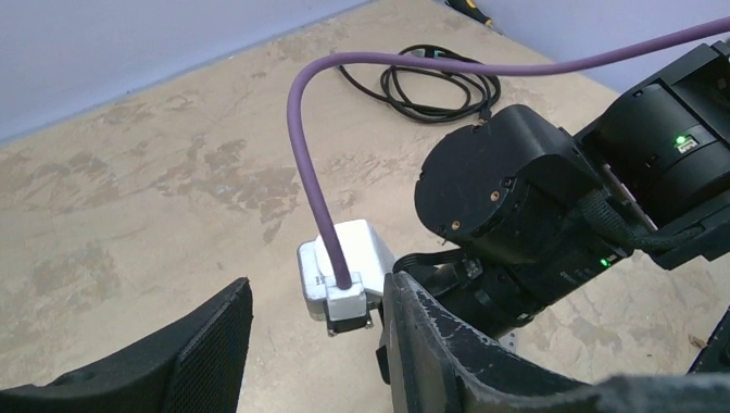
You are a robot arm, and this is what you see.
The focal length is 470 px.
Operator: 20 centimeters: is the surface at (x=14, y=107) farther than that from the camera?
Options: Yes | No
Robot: Yes
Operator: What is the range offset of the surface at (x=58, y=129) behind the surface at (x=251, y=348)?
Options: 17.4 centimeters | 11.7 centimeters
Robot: 17.4 centimeters
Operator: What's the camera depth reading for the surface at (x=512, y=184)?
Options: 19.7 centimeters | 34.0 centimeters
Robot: 19.7 centimeters
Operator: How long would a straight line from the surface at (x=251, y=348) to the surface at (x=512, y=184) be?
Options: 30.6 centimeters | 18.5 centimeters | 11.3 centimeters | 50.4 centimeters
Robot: 30.6 centimeters
